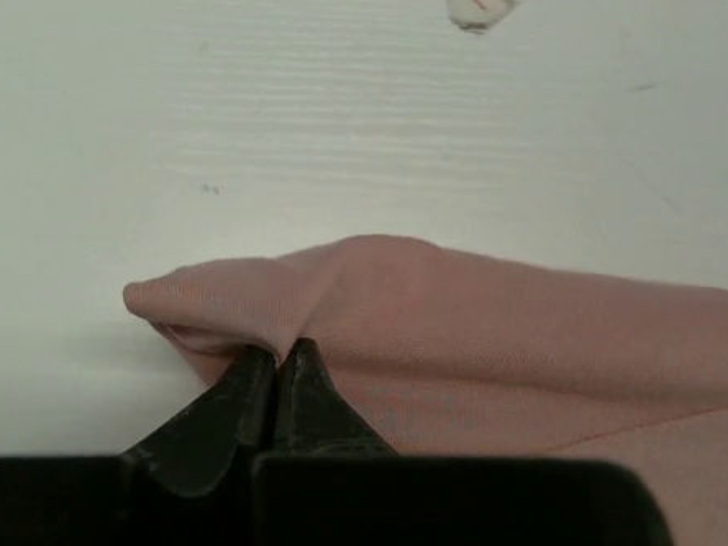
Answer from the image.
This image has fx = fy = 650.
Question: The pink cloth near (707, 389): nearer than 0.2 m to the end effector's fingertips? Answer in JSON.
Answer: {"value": true}

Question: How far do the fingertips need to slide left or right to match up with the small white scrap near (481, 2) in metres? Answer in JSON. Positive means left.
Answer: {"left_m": -0.069}

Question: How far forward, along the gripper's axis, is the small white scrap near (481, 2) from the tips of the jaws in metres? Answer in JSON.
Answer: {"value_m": 0.151}

